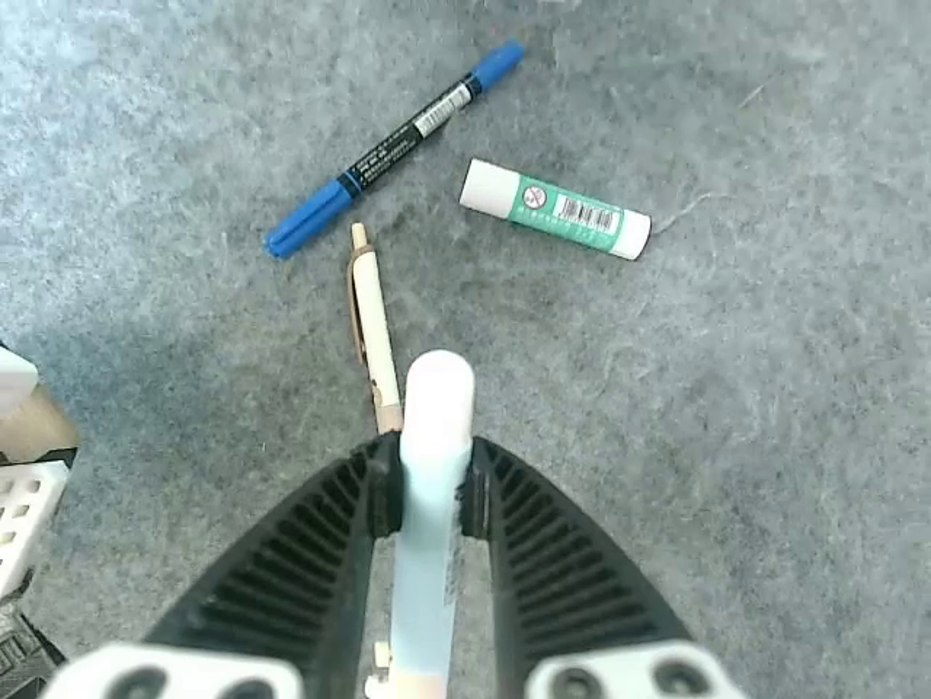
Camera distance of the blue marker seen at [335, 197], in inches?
Approximately 10.8 inches.
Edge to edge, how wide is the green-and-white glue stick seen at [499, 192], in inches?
roughly 0.7 inches
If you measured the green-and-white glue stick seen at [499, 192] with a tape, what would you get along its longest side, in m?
My estimate is 0.080 meters.
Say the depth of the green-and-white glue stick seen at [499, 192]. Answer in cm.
About 27.4 centimeters from the camera.
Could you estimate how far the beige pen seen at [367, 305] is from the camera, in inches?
Approximately 10.8 inches.
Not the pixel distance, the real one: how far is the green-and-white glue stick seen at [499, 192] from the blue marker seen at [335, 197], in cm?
I'd say 6.9 centimeters.
